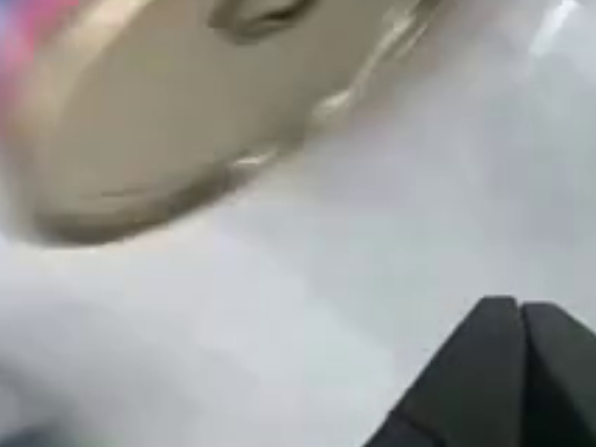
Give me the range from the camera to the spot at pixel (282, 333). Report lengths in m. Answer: 0.201 meters.
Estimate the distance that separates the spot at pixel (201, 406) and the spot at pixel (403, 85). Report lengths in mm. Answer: 88 millimeters.
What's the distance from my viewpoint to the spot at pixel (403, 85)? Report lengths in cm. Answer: 17.7 centimeters.
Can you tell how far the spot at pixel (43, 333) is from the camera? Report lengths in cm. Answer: 22.9 centimeters.
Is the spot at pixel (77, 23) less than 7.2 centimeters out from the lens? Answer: No.
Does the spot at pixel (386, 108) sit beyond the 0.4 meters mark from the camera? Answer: No.
